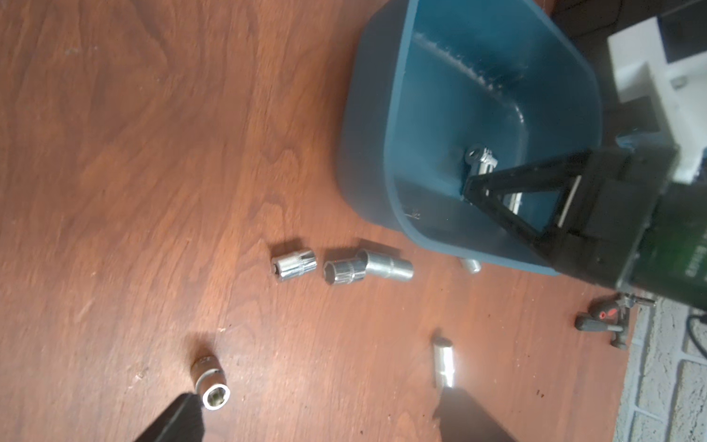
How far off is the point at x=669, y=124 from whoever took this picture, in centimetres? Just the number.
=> 17.8
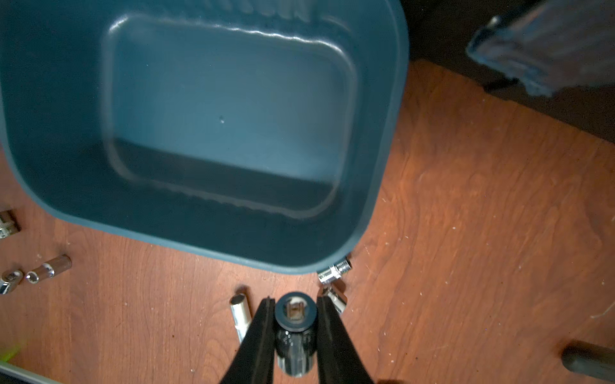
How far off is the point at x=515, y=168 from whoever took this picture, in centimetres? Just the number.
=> 16.9
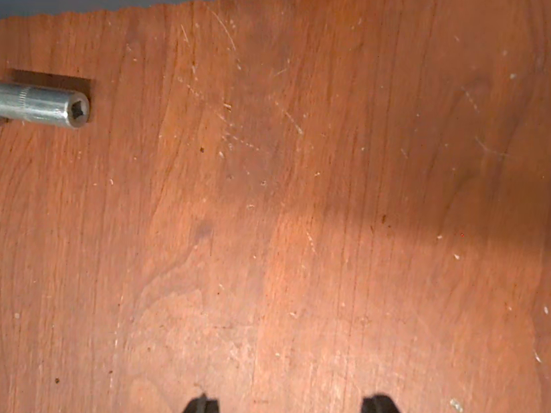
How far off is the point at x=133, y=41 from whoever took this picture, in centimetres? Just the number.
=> 21.2
